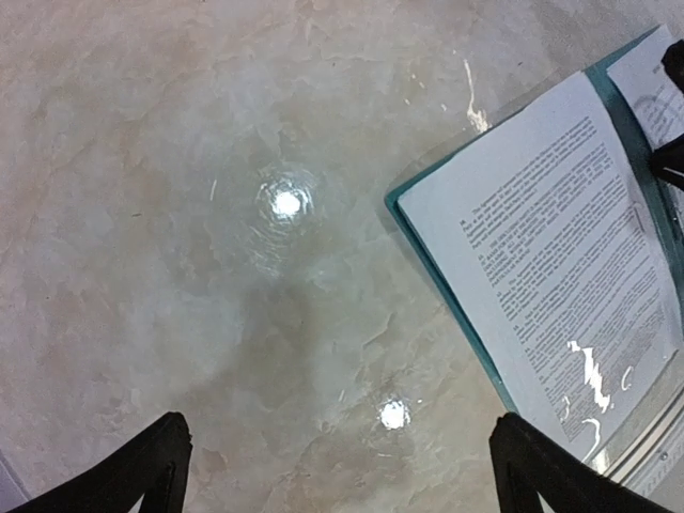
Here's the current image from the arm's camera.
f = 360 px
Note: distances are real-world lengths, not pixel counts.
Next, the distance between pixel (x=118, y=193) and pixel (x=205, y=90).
~8.4cm
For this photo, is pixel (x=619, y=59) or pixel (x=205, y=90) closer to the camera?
Pixel (x=205, y=90) is closest.
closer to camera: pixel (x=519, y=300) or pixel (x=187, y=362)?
Pixel (x=187, y=362), I think.
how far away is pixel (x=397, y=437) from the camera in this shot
It's about 21.6cm away.
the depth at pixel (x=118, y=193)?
Maybe 19.2cm.
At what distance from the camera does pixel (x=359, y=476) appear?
21.2cm.
